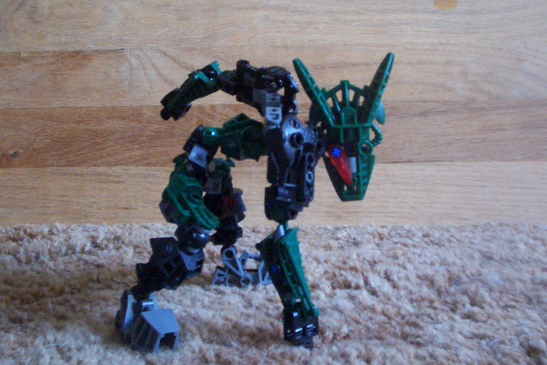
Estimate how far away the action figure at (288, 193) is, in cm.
43.9
